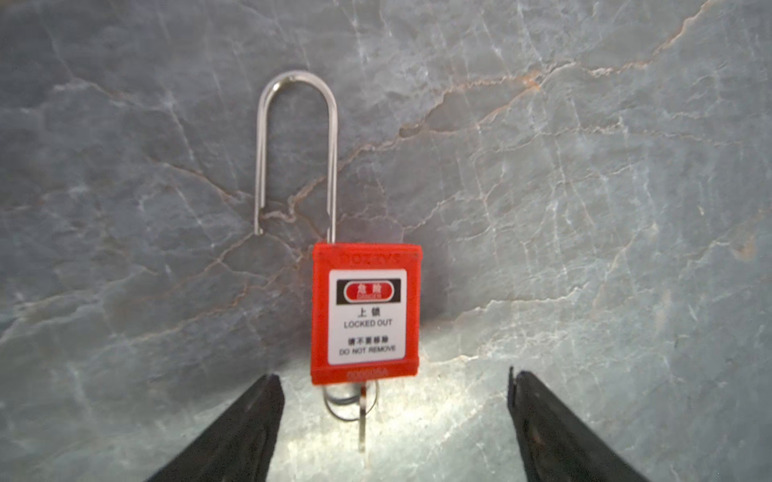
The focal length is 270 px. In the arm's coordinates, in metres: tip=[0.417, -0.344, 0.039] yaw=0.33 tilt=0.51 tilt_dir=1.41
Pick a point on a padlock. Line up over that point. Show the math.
Padlock: at (366, 315)
Going straight down, the gripper lands at: (386, 389)
Gap right in the image ≈ -0.007 m
Gap up in the image ≈ 0.026 m
Image right, in the arm's axes = (cos(yaw), sin(yaw)) = (cos(0.33), sin(0.33)) = (0.946, 0.324)
Image up, in the arm's axes = (-sin(yaw), cos(yaw)) = (-0.324, 0.946)
Move = gap right × image right + gap up × image up = -0.007 × (0.946, 0.324) + 0.026 × (-0.324, 0.946) = (-0.015, 0.022) m
Goal = tip + move = (0.417, -0.344) + (-0.015, 0.022) = (0.402, -0.322) m
Length of the move = √((-0.015)² + 0.022²) = 0.027 m
Lined up to begin with (within 0.02 m)? 0.027 ≥ 0.02, so no
